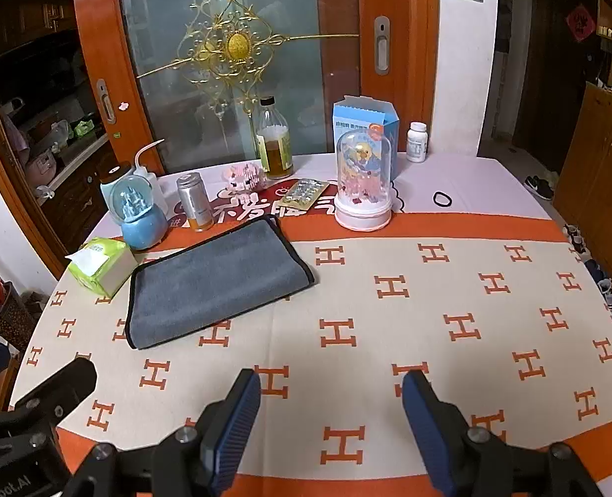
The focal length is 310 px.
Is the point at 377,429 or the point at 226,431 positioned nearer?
the point at 226,431

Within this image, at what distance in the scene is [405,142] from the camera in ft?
2.526

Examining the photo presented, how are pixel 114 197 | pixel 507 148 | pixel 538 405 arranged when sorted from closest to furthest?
pixel 538 405
pixel 114 197
pixel 507 148

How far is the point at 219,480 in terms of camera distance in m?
0.066

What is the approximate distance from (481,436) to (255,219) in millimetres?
512

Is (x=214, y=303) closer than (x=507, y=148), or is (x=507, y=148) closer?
(x=214, y=303)

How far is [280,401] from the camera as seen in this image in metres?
0.323

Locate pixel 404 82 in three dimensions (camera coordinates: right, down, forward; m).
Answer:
(0.238, -0.438, 0.671)

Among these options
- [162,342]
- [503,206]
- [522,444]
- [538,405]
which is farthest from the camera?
[503,206]

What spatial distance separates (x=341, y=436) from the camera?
28.3 centimetres

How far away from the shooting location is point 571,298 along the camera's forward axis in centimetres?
36.8

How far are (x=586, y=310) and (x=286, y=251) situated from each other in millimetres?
535

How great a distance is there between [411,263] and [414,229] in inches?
3.51

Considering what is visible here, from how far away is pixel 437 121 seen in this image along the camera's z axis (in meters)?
0.720

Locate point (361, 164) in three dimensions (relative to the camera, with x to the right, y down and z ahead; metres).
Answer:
(0.087, -0.137, 0.472)

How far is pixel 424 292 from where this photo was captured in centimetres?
41.9

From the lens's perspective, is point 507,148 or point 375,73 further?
point 507,148

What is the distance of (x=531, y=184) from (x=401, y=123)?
1.987 m

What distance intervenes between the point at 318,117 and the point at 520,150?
9.626 ft

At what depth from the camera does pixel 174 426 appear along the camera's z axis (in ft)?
0.999

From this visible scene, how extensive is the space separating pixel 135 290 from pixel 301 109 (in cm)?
62.0

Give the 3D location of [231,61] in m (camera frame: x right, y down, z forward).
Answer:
(-0.198, -0.492, 0.665)

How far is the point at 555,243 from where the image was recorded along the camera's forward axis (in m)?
0.470
